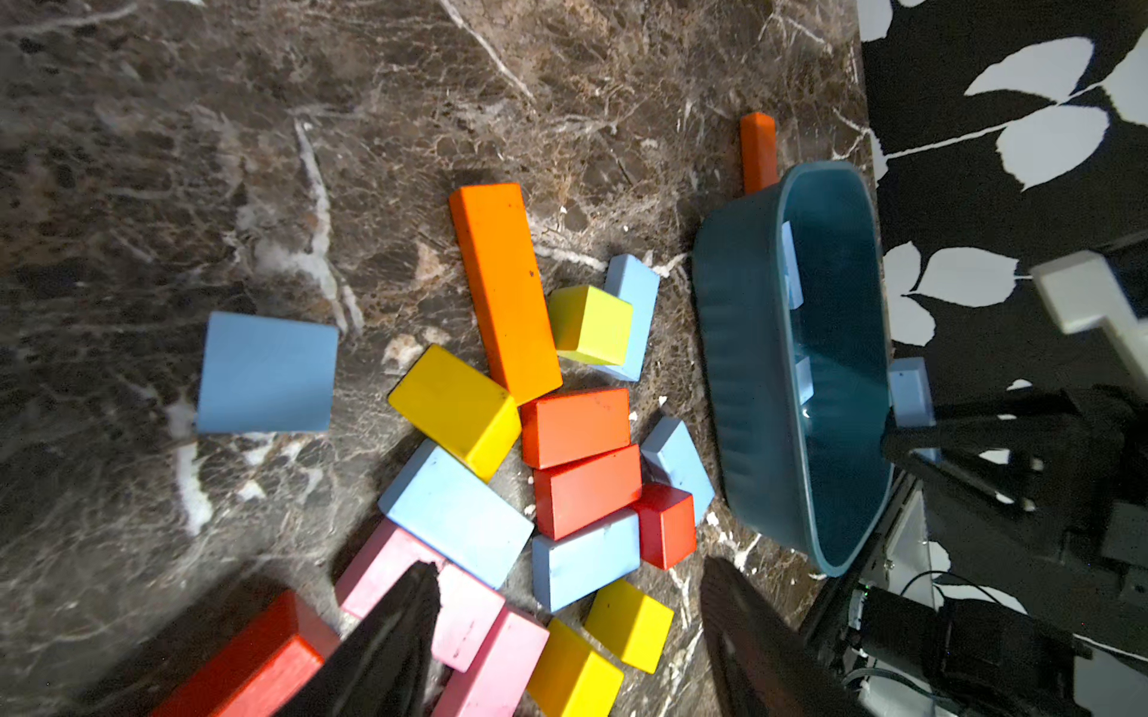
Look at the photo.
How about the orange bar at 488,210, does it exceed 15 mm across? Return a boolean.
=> True
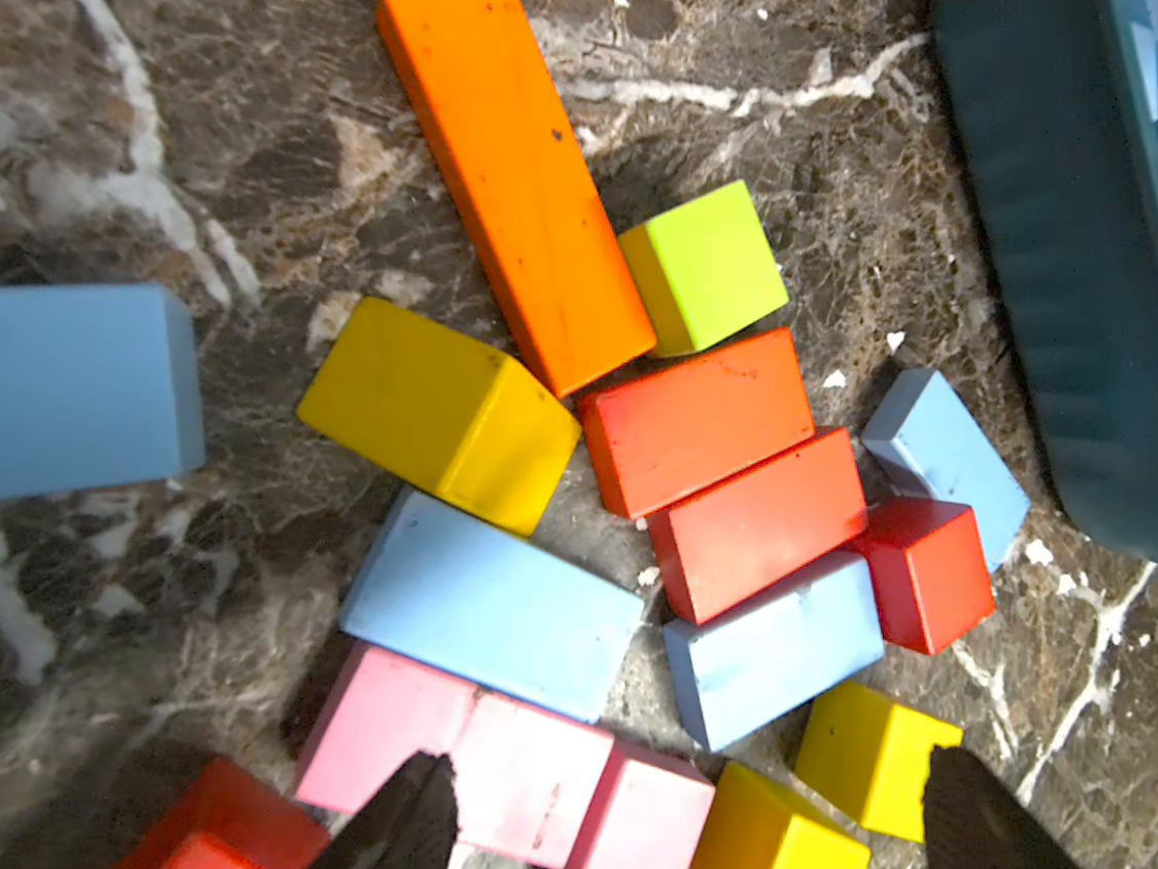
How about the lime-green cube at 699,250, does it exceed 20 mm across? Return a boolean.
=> True
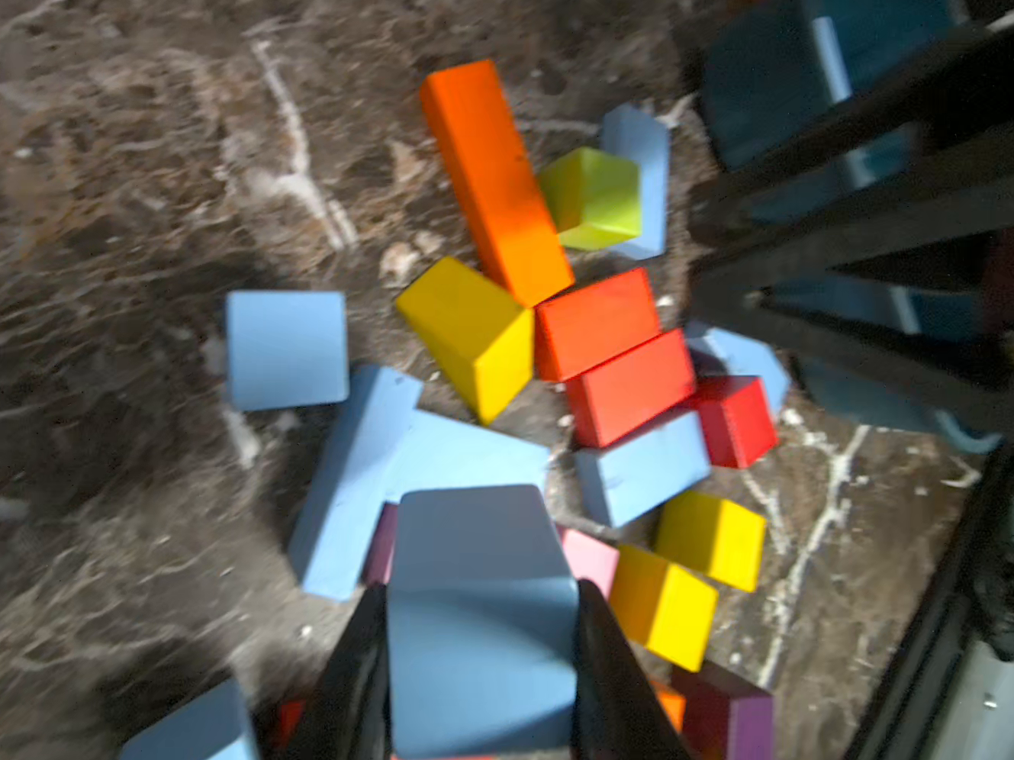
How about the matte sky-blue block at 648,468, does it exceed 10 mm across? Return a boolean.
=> True
